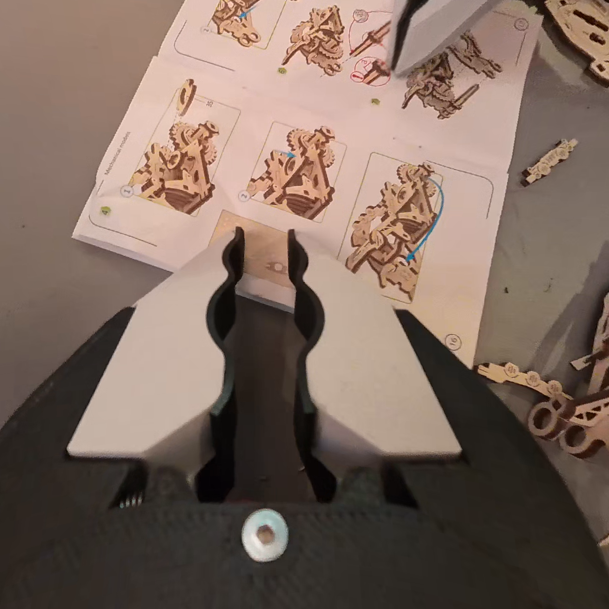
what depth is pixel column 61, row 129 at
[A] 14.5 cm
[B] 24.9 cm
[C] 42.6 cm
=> A
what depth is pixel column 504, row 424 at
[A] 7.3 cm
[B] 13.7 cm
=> A
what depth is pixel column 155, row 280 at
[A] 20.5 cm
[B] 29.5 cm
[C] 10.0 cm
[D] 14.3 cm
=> D
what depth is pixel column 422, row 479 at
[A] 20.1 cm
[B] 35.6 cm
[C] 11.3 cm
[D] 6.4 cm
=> D
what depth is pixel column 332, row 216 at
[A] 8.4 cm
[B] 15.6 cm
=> B
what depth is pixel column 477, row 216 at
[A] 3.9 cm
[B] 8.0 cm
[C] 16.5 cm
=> C
